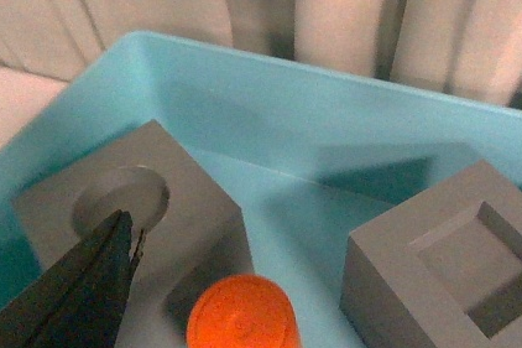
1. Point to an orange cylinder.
(x=243, y=333)
